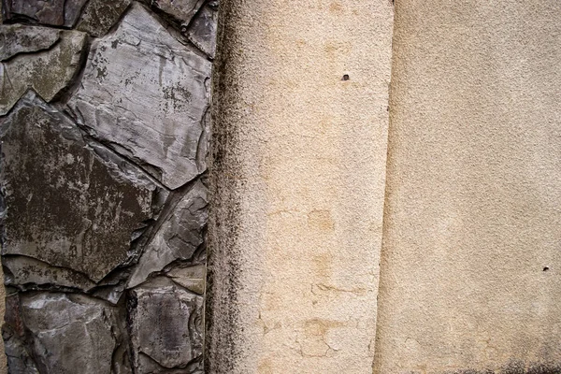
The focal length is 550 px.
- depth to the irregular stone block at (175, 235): 1.2 m
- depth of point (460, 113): 1.5 m
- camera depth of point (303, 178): 1.4 m
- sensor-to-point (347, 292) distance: 1.4 m
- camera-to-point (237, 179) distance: 1.3 m
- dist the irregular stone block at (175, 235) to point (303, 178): 0.3 m
